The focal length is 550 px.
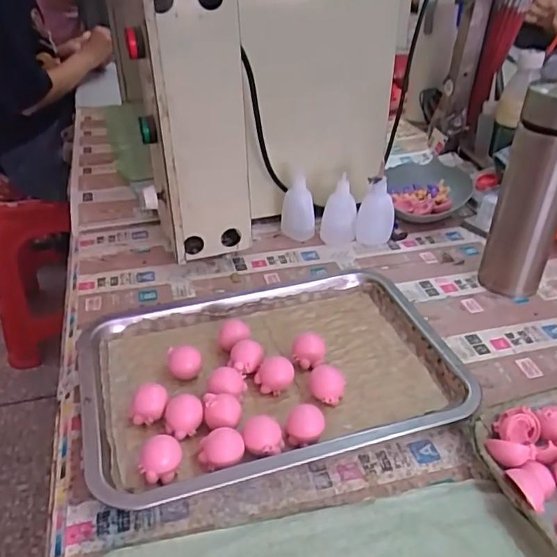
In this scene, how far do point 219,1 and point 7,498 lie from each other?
1.197m

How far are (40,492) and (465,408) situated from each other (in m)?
1.110

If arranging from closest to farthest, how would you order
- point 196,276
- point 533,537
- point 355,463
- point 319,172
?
point 533,537 < point 355,463 < point 196,276 < point 319,172

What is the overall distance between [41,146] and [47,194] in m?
0.157

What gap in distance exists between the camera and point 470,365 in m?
0.493

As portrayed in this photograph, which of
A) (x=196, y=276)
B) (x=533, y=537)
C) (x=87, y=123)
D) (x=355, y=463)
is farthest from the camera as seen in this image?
(x=87, y=123)

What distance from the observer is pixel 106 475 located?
37.9cm

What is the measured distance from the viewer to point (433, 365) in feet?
1.579

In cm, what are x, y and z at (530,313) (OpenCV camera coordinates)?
(25.3, 3.5, 55.0)

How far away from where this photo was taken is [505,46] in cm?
75.1

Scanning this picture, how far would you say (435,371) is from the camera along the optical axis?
478 mm

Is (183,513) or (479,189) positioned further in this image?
(479,189)

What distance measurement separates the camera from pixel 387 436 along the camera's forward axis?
1.349 feet

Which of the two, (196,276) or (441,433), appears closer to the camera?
(441,433)

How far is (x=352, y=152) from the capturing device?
0.667 m

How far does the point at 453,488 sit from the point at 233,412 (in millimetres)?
169

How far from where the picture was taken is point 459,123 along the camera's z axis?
821 mm

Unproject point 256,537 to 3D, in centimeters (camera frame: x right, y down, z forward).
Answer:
(-1.4, 17.0, 35.9)

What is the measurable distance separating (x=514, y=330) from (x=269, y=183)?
0.326 m

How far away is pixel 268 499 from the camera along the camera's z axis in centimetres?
38.4

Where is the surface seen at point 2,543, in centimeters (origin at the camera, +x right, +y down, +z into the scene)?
(-57.2, 54.9, 113.1)

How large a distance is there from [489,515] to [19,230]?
4.361ft

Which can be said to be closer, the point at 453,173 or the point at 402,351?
the point at 402,351
